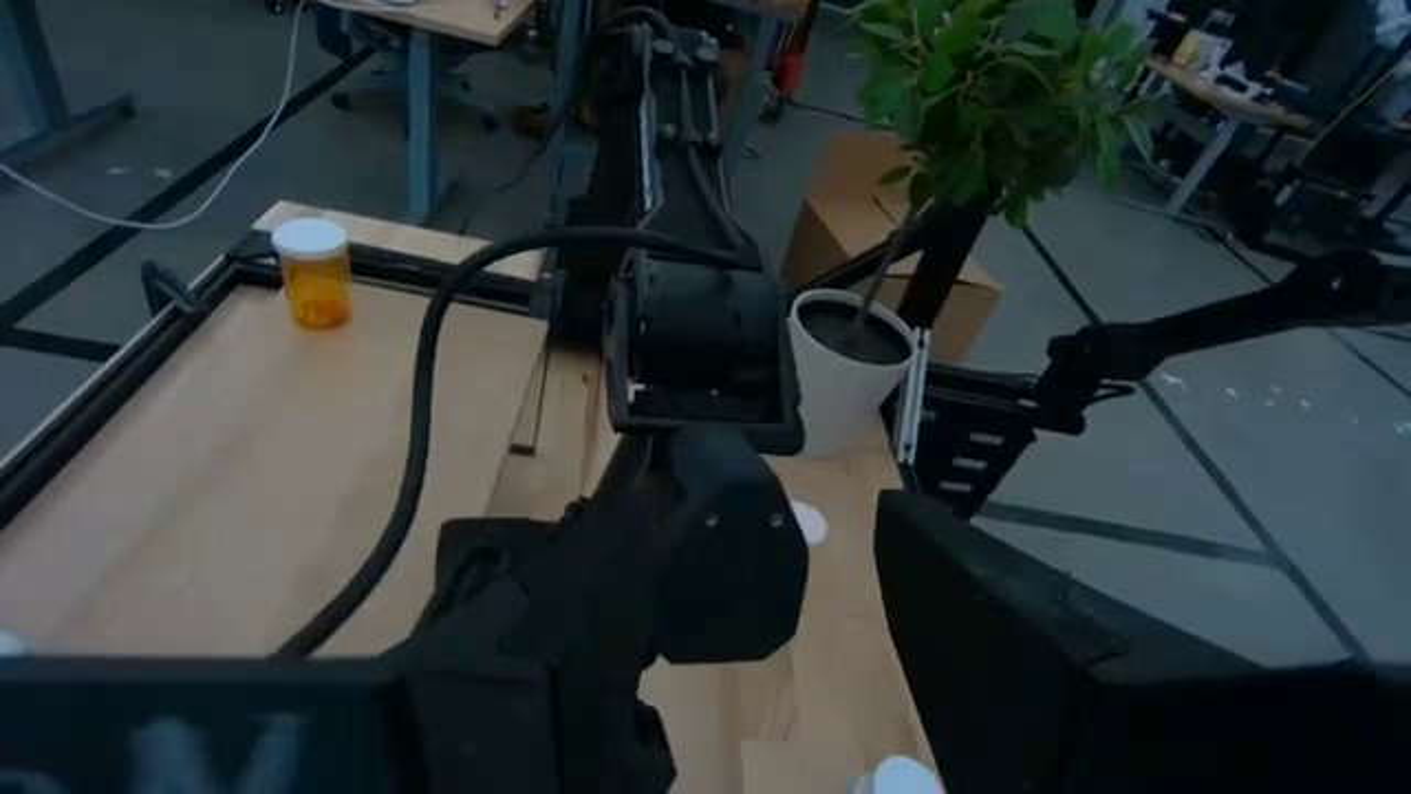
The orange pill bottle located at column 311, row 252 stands 6.2 centimeters high.
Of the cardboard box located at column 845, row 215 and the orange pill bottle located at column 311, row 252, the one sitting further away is the cardboard box.
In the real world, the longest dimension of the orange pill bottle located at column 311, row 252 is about 7.4 centimeters.
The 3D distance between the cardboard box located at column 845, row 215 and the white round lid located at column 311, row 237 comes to 236.3 centimeters.
